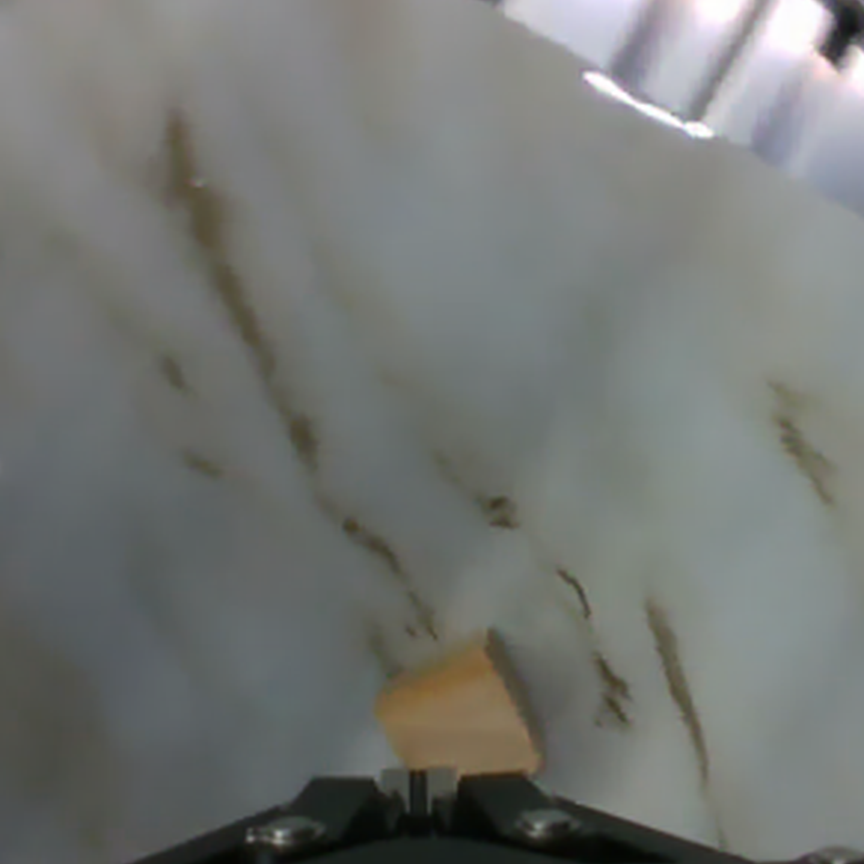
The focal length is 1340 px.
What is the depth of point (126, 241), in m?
0.337
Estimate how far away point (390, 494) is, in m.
0.334
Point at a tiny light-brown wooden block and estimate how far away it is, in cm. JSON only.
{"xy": [449, 708], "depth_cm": 30.6}
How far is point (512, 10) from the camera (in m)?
0.330
